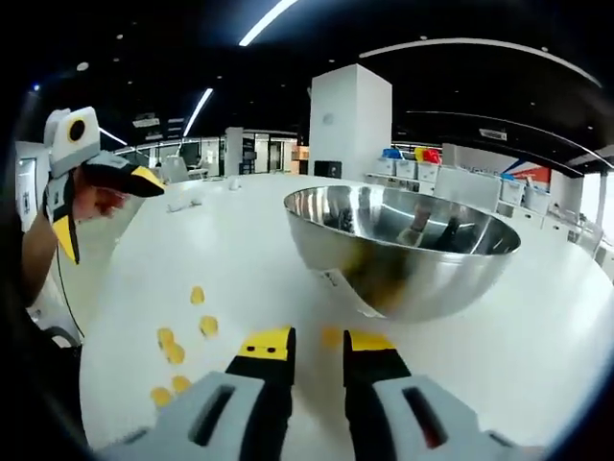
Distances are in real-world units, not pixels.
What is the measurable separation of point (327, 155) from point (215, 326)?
10.541 ft

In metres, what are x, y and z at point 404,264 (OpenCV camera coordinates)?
(0.035, 0.013, 0.075)

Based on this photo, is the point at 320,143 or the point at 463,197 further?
the point at 320,143

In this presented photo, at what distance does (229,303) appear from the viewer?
164 millimetres

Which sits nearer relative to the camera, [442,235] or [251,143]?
[442,235]

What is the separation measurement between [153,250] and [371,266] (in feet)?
1.074

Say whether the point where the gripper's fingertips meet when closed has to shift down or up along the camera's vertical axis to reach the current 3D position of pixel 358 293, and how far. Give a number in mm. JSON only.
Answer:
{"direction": "up", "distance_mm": 24}

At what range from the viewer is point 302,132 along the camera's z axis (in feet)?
12.365

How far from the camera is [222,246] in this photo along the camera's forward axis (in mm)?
277

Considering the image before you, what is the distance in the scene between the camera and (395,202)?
0.755 ft

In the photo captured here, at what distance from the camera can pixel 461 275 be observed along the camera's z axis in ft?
0.231

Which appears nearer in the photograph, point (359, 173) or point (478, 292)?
point (478, 292)

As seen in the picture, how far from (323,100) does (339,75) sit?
53.0 centimetres

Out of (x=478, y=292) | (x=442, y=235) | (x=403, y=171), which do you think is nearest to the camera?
(x=478, y=292)

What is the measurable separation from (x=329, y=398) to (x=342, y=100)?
3337mm

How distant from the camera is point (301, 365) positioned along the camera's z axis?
0.109 metres

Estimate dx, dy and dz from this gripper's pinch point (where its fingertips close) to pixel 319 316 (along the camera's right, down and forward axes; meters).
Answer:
(-0.009, 0.014, 0.029)

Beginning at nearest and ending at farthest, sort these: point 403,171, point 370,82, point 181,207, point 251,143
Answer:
point 181,207 < point 403,171 < point 370,82 < point 251,143

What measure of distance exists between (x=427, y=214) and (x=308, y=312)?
0.501 feet

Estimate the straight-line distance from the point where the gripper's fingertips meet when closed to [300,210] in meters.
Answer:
0.092

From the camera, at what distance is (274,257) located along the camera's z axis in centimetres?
25.4

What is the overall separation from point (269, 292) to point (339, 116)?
10.391 feet

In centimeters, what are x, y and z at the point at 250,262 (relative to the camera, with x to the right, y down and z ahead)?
(-8.1, 3.8, 23.7)

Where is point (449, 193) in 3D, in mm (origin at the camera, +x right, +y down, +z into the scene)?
(846, -243, 1072)

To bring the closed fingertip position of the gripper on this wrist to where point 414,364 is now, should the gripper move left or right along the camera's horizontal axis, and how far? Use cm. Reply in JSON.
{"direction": "right", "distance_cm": 5.6}

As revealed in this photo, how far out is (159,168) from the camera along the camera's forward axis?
12.174 feet

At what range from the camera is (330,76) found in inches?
104.54
